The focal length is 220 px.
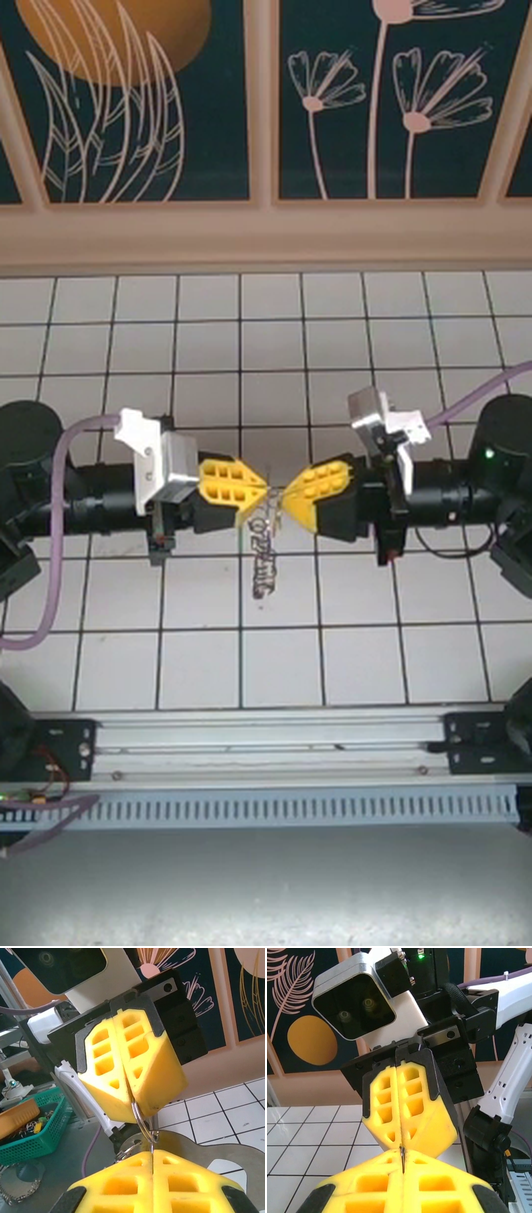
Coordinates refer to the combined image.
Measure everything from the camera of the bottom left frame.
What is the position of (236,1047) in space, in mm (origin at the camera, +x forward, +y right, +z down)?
(708, 351, -112)

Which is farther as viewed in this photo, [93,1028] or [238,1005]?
[238,1005]

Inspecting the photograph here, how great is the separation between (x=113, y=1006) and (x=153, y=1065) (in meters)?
0.06

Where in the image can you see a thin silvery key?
(152, 1150)

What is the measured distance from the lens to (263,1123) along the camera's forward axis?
0.52 m

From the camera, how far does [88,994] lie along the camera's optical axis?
15.5cm

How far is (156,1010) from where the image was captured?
0.12m

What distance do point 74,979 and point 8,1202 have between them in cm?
70.4

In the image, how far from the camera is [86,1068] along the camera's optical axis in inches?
4.58

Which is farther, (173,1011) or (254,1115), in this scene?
(254,1115)

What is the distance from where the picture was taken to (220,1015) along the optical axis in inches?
26.40

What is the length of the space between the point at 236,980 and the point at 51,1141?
0.76 m

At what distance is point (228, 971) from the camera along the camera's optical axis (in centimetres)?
61.2

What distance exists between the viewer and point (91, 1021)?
0.15 metres

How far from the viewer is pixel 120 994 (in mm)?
148

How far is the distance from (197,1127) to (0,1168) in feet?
2.26

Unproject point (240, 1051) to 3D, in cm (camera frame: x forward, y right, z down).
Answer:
(71.2, 36.7, -10.0)

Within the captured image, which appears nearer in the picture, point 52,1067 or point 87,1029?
point 87,1029
